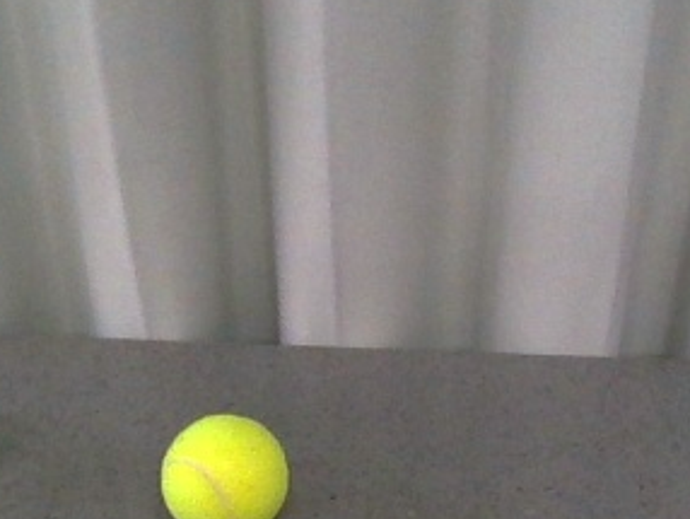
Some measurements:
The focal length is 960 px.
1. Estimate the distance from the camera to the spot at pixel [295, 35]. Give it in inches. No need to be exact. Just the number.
24
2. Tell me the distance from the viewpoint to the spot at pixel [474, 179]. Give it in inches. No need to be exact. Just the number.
27
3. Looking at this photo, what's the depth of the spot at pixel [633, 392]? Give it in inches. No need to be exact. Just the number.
25
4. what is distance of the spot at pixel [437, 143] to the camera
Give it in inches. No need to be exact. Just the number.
26
